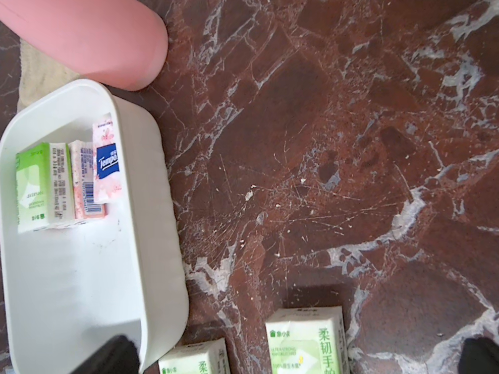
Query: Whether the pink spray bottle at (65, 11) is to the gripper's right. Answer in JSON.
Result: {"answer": false}
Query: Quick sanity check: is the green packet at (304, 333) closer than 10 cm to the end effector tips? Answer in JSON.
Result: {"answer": false}
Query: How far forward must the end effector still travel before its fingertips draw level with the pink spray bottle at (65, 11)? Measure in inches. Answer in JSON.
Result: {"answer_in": 8.8}
